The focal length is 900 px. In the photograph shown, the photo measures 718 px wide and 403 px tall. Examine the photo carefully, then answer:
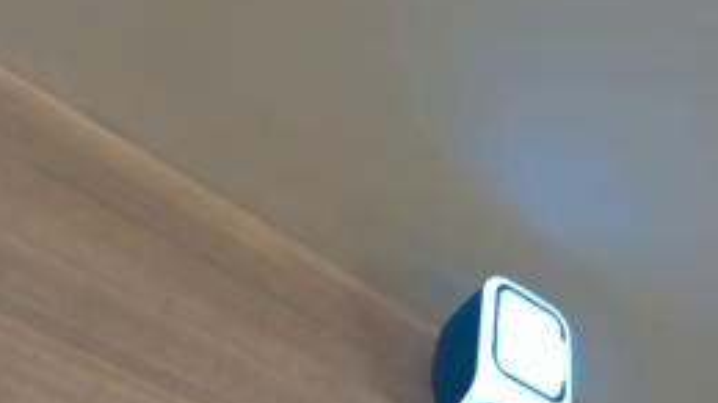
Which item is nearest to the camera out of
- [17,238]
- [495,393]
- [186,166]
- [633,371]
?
[17,238]

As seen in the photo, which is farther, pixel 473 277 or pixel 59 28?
pixel 473 277

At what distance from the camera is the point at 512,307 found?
66.9 centimetres

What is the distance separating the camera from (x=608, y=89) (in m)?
0.659

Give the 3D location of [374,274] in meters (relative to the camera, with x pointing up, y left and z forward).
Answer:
(-0.061, -0.012, 0.736)

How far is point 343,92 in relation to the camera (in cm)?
66.2

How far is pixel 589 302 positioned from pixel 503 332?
132 mm

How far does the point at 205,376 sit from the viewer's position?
52.8 cm

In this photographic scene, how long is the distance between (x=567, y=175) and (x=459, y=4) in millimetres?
159

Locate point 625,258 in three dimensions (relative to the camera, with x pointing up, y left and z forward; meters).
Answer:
(-0.047, -0.215, 0.727)

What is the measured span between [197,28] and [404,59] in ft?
0.485

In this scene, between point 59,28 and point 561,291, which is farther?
point 561,291

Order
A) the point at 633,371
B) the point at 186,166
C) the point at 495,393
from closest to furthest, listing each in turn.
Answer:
the point at 495,393
the point at 186,166
the point at 633,371

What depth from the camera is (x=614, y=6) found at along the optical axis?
24.77 inches

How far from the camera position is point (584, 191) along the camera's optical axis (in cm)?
70.0

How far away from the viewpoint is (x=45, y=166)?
588 mm

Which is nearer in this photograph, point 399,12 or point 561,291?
point 399,12

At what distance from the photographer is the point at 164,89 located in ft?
2.172

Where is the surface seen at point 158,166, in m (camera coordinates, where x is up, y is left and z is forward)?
(0.025, 0.151, 0.676)

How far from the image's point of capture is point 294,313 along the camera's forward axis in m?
0.637

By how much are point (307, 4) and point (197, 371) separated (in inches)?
10.48

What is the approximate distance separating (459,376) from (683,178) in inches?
9.19

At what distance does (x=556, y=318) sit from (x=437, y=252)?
0.107m
